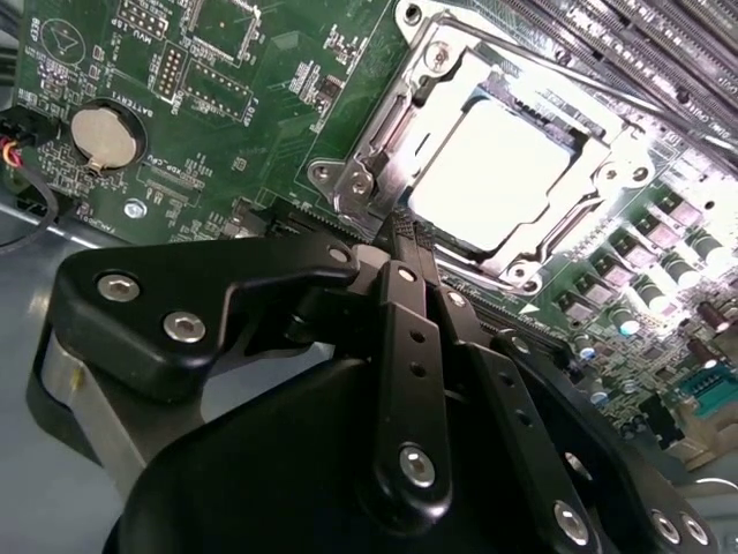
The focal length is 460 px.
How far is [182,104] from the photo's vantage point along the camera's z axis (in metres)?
0.144

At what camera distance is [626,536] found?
0.253 feet

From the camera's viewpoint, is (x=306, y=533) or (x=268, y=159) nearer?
(x=306, y=533)

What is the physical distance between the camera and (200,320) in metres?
0.074

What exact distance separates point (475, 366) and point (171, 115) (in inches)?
4.80

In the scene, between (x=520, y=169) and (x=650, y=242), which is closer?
(x=520, y=169)

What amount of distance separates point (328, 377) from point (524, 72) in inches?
4.27

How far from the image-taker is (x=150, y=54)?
13.6 cm

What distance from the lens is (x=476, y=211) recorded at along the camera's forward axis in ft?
0.513

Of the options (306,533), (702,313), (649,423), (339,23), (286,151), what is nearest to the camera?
(306,533)

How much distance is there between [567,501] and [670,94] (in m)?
0.130

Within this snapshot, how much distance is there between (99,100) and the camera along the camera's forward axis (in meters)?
0.142

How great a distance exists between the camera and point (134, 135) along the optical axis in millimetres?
144

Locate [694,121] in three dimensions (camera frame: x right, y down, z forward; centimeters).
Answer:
(10.4, -4.9, 14.4)

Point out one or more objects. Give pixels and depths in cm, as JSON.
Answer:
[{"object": "coin battery", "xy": [102, 133], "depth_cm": 14.3}, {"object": "cpu", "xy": [498, 173], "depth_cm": 14.8}]

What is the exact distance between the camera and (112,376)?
70 millimetres

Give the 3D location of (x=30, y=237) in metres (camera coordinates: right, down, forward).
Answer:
(-0.107, -0.012, 0.143)
